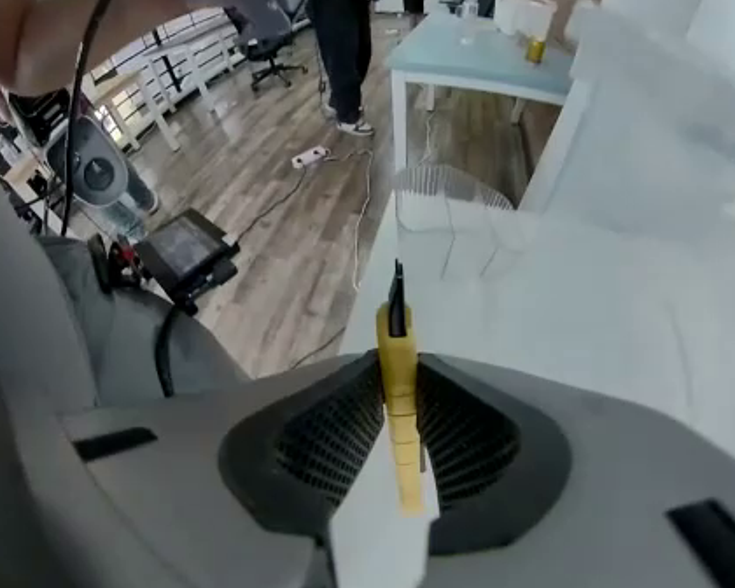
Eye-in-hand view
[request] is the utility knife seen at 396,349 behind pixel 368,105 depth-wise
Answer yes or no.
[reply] no
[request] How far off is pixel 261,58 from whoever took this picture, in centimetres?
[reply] roughly 178.6 centimetres
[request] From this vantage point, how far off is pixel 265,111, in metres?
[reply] roughly 1.883 metres
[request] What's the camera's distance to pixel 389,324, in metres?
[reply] roughly 0.108 metres
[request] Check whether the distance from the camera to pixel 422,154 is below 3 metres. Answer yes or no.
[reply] yes
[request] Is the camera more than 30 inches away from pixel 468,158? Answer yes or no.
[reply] yes
